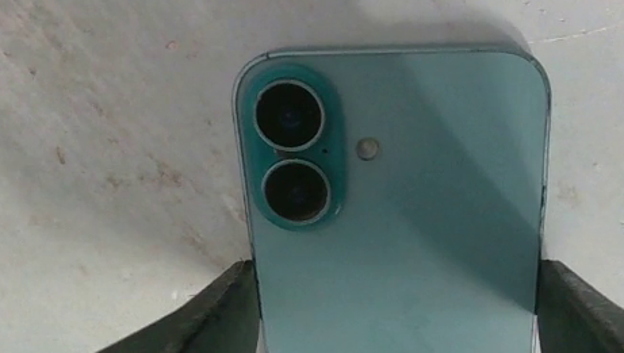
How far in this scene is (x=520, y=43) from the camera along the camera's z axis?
126 millimetres

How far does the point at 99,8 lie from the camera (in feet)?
0.45

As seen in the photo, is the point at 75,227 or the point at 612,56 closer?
the point at 612,56

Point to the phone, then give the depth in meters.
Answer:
[399,283], 0.143 meters

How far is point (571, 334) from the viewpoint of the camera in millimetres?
87

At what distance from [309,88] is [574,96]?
61 mm

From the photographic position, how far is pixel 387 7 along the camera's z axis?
12.8 cm

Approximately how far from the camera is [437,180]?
0.13 meters

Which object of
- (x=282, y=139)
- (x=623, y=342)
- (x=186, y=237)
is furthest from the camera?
(x=186, y=237)

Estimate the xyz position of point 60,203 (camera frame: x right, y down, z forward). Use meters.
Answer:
(-0.061, 0.007, 0.156)

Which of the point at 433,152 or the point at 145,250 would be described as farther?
the point at 145,250

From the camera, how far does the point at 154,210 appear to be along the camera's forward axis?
0.15 m

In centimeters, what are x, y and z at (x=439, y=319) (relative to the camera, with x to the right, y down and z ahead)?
(3.3, 3.7, 14.5)

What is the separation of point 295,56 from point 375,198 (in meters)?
0.04

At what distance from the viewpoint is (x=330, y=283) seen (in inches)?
5.71

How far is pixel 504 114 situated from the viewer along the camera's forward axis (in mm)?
126

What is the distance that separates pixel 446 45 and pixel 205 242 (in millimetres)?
78

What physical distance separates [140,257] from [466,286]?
0.275 ft
